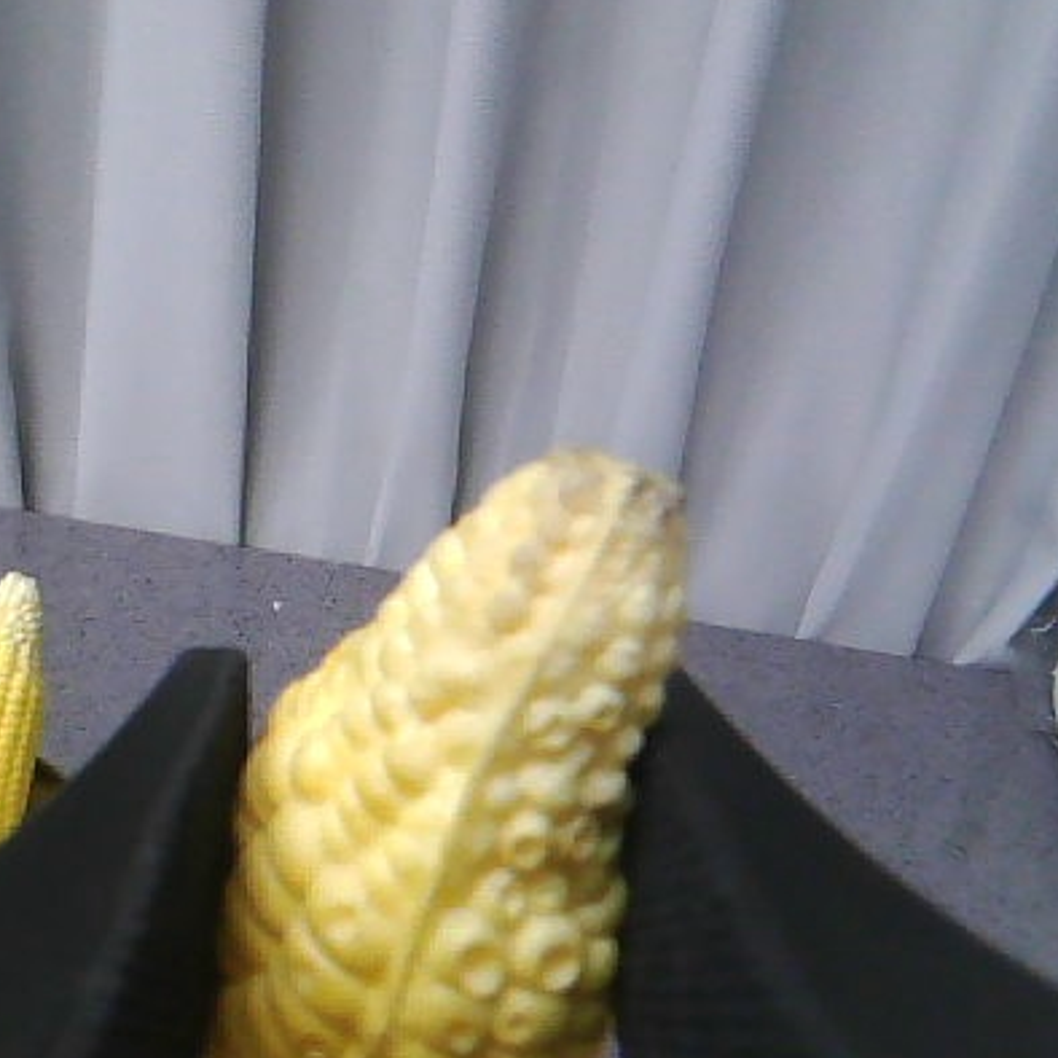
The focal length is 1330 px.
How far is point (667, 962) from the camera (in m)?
0.10
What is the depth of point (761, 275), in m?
0.70
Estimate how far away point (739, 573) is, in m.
0.80
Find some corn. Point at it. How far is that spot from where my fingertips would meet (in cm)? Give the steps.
Where the fingertips would meet: pixel (430, 749), depth: about 12.0 cm
Corn: pixel (425, 898), depth: about 10.1 cm
Ahead = object depth - fingertip depth = 10.1 - 12.0 = -1.9 cm
Right of the fingertips: about 0.0 cm
Down from the fingertips: about 0.6 cm
Straight-line distance = sqrt(ahead^2 + right^2 + down^2) = sqrt((-1.9)^2 + 0.0^2 + 0.6^2) = 2.0 cm
